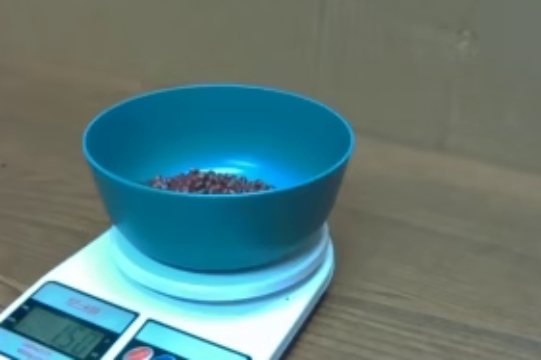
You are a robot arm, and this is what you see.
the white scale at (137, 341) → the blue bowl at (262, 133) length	185 millimeters
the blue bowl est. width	136 millimeters
